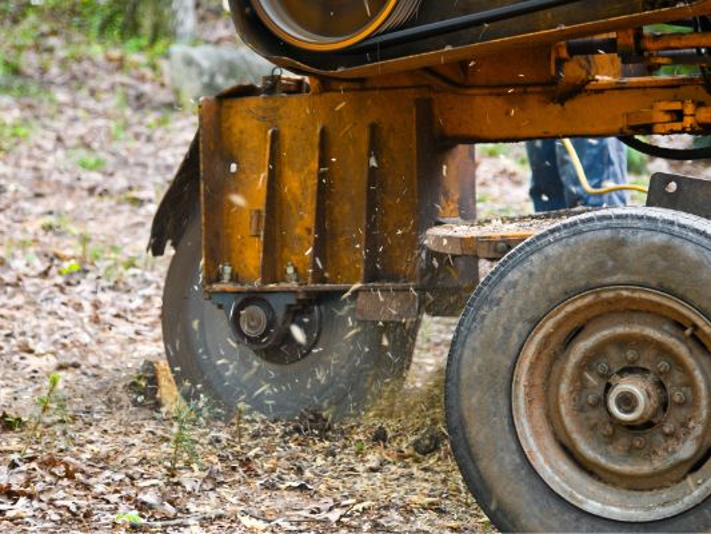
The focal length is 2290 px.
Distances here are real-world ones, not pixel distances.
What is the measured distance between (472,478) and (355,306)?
287 cm

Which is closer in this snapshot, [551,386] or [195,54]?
[551,386]

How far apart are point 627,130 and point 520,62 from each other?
19.0 inches

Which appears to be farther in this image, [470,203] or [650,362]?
[470,203]

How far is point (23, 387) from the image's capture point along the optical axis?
1085 cm

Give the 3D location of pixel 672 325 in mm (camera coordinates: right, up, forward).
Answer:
(887, -162, 6419)

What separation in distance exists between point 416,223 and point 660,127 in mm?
1222

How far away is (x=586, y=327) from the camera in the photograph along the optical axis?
6.67 meters

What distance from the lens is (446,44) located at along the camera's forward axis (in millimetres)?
7612

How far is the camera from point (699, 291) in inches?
242

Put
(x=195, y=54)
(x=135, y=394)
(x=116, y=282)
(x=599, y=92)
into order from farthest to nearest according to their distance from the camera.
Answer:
(x=195, y=54)
(x=116, y=282)
(x=135, y=394)
(x=599, y=92)

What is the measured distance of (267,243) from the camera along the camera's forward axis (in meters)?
9.46

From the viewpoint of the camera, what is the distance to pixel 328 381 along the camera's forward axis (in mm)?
9617

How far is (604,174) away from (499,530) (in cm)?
561

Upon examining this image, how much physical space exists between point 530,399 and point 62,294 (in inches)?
298

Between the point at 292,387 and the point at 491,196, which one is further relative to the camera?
the point at 491,196

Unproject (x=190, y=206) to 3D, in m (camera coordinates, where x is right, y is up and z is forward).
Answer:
(-0.75, 0.27, 10.35)

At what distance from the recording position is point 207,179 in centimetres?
962

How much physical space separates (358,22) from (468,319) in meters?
1.48

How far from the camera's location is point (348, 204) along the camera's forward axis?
9220 millimetres

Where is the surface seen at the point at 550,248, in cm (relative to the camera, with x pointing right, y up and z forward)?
(55, 5, 648)

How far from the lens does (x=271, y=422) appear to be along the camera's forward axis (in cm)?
968

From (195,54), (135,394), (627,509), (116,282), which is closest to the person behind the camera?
(627,509)
